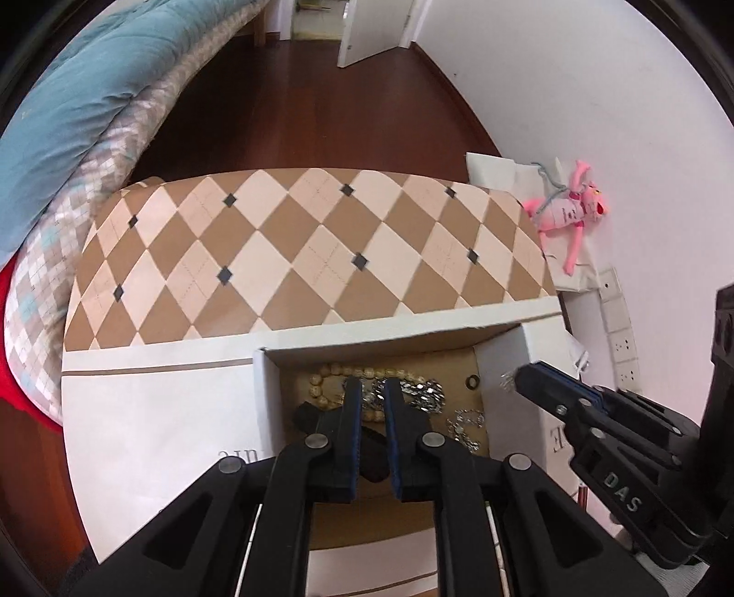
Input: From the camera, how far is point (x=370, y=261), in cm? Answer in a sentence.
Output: Measured from the camera, point (x=370, y=261) is 25.2 cm away.
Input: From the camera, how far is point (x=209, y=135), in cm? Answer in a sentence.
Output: Measured from the camera, point (x=209, y=135) is 80.7 cm away.
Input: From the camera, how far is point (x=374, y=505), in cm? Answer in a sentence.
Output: Measured from the camera, point (x=374, y=505) is 17.4 cm away.
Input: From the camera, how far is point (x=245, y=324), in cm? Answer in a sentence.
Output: Measured from the camera, point (x=245, y=324) is 21.3 cm away.
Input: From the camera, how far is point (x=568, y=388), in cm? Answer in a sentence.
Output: Measured from the camera, point (x=568, y=388) is 11.8 cm away.
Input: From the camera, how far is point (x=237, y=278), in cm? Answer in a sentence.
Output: Measured from the camera, point (x=237, y=278) is 22.3 cm away.
